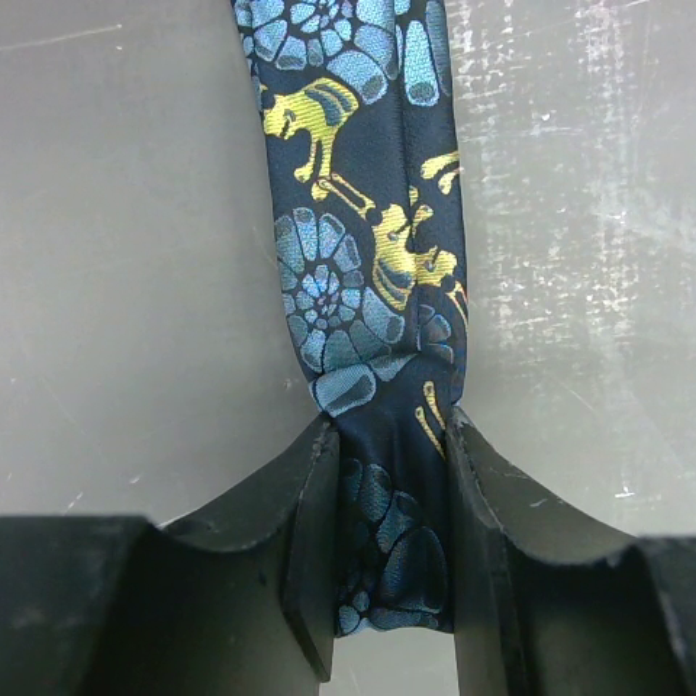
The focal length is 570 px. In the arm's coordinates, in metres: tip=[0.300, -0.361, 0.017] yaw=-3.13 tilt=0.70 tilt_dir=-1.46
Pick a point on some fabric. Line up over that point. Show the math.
Fabric: at (348, 73)
Going straight down, the gripper lands at: (393, 421)
Error right in the picture ≈ -0.008 m
Error up in the picture ≈ 0.084 m
Picture right, in the arm's axes = (cos(yaw), sin(yaw)) = (cos(-3.13), sin(-3.13)) = (-1.000, -0.012)
Picture up, in the arm's axes = (-sin(yaw), cos(yaw)) = (0.012, -1.000)
Move = error right × picture right + error up × picture up = -0.008 × (-1.000, -0.012) + 0.084 × (0.012, -1.000) = (0.009, -0.084) m
Target = tip + move = (0.300, -0.361) + (0.009, -0.084) = (0.309, -0.445) m
Length of the move = √(0.009² + (-0.084)²) = 0.084 m
Lined up before moving (within 0.02 m)? 0.084 ≥ 0.02, so no
